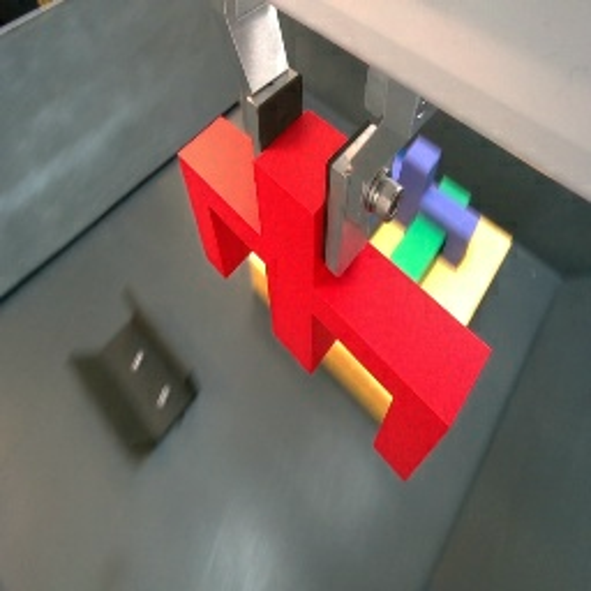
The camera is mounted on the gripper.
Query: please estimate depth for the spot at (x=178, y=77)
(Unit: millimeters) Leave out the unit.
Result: 574
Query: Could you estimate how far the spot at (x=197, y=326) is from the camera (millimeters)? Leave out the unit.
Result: 455
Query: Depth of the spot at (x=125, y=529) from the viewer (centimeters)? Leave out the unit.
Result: 36.1
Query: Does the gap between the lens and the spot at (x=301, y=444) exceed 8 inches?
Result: Yep
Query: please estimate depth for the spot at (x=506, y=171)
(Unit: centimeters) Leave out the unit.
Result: 46.8
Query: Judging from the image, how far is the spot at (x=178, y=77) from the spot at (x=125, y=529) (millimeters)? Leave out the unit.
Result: 489
